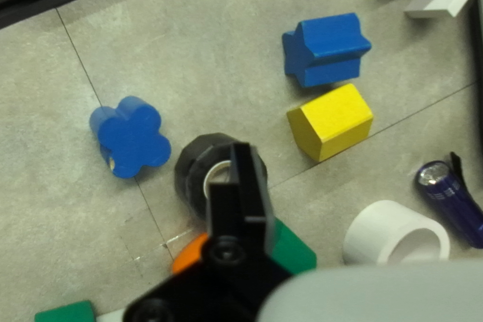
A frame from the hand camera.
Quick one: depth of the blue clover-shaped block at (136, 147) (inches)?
Its depth is about 11.1 in.
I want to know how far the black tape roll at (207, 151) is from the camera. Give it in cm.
Approximately 30.9 cm.
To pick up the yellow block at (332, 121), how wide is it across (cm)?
I'd put it at 5.2 cm.
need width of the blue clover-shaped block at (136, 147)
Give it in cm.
It's about 3.6 cm across.
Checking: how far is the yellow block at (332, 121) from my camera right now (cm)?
Maybe 32.2 cm.
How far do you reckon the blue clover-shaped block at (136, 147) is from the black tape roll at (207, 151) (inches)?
About 2.0 in.
